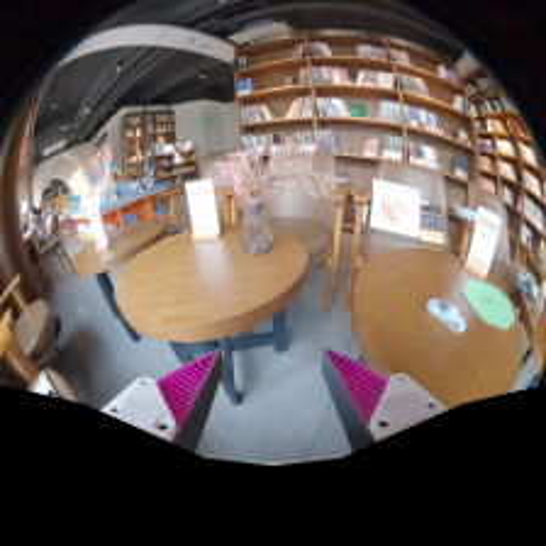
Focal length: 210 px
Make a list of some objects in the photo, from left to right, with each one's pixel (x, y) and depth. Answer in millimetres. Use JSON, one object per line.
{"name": "wooden bookshelf", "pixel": [140, 130], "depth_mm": 3692}
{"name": "wooden bookshelf", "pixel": [164, 169], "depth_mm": 4129}
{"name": "white sign stand", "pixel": [201, 193], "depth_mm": 683}
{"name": "pink dried flower bouquet", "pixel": [247, 174], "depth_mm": 496}
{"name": "glass vase", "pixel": [257, 237], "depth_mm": 587}
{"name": "wooden chair", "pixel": [315, 223], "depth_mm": 1159}
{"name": "green book", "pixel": [357, 110], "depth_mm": 1564}
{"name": "framed picture", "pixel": [393, 208], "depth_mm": 986}
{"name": "wooden chair", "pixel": [430, 184], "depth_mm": 912}
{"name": "dark book", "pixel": [432, 215], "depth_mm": 890}

